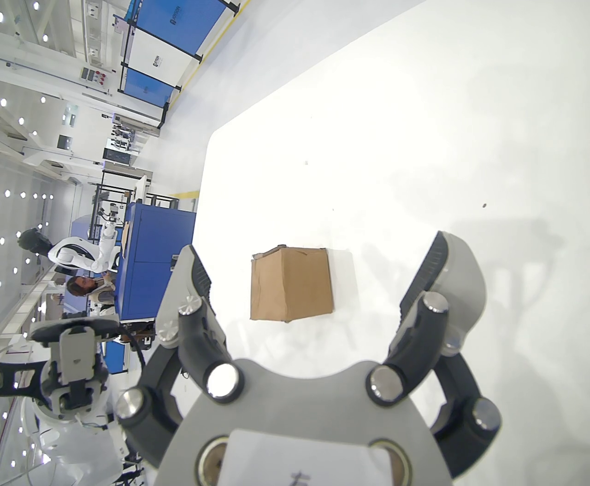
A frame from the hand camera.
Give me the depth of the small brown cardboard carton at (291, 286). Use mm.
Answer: 262 millimetres
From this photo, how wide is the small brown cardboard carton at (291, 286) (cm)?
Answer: 10.7 centimetres
